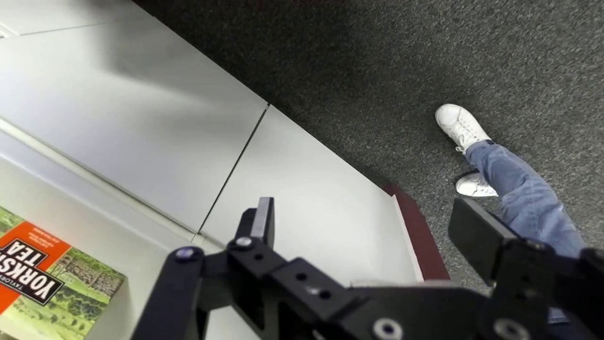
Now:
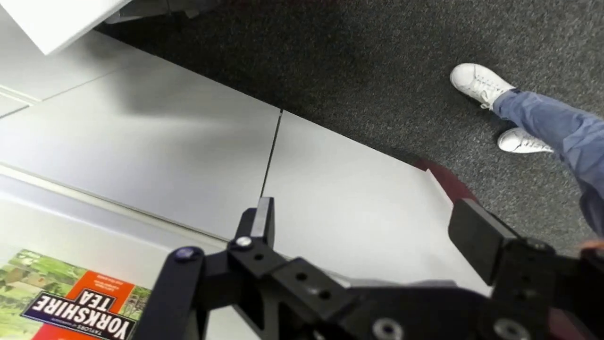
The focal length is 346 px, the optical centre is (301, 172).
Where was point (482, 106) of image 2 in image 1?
[457, 148]
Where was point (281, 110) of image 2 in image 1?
[268, 104]
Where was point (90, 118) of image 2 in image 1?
[68, 65]
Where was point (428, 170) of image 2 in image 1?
[394, 195]
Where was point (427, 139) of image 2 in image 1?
[400, 166]
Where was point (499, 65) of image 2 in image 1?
[483, 114]
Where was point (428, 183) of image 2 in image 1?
[389, 208]
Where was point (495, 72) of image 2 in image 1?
[477, 119]
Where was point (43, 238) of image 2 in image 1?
out of view
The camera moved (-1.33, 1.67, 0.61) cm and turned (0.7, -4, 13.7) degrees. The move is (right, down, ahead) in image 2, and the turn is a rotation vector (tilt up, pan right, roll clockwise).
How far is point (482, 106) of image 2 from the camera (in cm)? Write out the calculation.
Match in image 1: (457, 148)
Lens distortion: small
Without the rotation = (457, 148) rotated by (-0.7, 4, -13.7) degrees = (476, 111)
Disparity in x = 476 - 482 = -6 px, too small to triangulate
Depth by eye ≈ 130.2 cm
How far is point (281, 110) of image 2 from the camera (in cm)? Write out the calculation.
Match in image 1: (268, 104)
Lens distortion: small
Without the rotation = (268, 104) rotated by (-0.7, 4, -13.7) degrees = (278, 116)
Disparity in y = 116 - 110 = 6 px, too small to triangulate
Depth by eye ≈ 121.1 cm
